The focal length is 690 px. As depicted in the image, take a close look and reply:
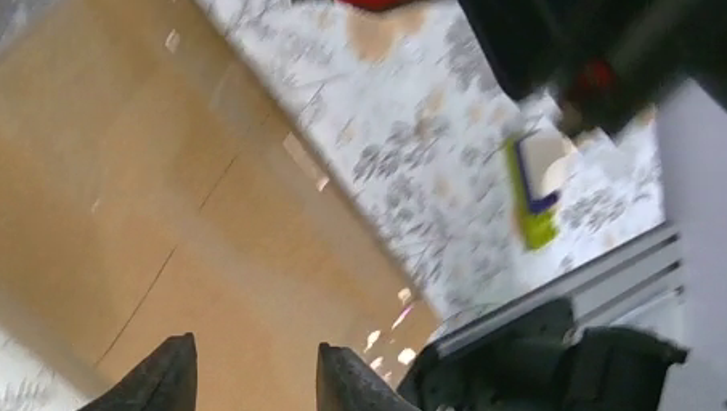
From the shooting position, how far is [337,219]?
26.4 centimetres

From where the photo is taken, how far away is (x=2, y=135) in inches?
7.23

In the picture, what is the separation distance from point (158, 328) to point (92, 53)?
0.285 feet

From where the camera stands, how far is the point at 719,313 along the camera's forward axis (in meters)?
0.785

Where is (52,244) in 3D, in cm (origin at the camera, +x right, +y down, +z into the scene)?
(-9.1, 1.1, 19.2)

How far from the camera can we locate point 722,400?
1.434ft

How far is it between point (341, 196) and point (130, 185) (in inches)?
3.36

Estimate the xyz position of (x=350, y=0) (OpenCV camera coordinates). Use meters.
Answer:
(-0.006, -0.077, 0.273)

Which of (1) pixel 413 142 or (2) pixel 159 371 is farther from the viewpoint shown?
(1) pixel 413 142

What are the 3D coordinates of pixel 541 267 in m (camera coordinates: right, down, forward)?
(0.154, 0.056, 0.630)

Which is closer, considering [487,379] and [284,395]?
[284,395]

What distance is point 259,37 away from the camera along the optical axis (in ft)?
1.429

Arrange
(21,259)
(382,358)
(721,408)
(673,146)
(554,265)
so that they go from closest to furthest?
(21,259), (382,358), (721,408), (554,265), (673,146)

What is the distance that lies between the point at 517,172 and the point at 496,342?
0.461 ft

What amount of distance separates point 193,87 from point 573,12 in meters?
0.115

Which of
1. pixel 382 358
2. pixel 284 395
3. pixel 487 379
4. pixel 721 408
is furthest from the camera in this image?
pixel 487 379

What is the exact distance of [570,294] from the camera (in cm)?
65.9

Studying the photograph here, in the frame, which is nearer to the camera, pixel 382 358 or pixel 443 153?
pixel 382 358

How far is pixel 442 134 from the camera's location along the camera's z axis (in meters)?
0.547

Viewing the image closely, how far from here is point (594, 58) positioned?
18.1cm

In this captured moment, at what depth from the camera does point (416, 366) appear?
0.521 metres

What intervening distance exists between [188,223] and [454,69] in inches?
14.71

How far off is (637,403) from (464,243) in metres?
0.171
